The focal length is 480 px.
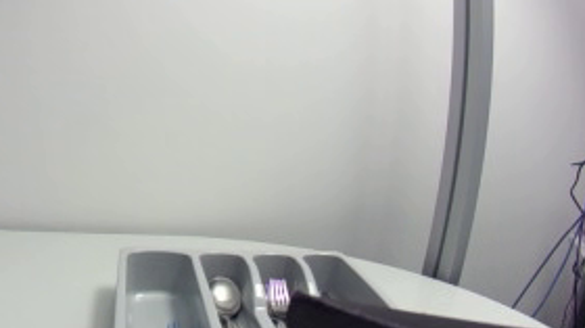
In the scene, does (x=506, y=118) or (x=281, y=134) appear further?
(x=506, y=118)

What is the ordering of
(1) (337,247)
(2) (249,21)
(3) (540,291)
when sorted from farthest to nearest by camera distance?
1. (3) (540,291)
2. (1) (337,247)
3. (2) (249,21)

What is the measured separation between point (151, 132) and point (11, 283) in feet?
1.156

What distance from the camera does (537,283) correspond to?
115.5 cm

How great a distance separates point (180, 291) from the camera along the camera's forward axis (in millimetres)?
541

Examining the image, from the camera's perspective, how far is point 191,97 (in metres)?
0.781

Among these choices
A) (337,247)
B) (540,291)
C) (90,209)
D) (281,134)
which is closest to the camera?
(90,209)

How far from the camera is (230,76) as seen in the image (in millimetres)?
802

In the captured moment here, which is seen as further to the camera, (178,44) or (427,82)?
(427,82)

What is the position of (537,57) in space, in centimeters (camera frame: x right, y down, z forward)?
(64.8, -26.4, 108.3)

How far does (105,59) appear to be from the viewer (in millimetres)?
714

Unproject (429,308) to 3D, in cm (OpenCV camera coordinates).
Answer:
(19.6, 18.8, 61.3)

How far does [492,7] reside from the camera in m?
0.683

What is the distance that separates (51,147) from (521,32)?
1070mm

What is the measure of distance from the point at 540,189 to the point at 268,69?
81.2 centimetres

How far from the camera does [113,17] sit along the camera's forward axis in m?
0.708

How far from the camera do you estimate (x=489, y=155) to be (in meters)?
1.052

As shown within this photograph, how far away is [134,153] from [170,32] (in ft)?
0.699

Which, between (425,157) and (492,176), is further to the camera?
(492,176)

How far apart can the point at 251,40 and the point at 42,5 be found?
1.174 ft

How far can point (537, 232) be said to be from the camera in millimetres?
1172

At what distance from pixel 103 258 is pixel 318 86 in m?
0.484

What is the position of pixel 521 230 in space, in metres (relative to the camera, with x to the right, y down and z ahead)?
(0.617, 0.161, 1.145)
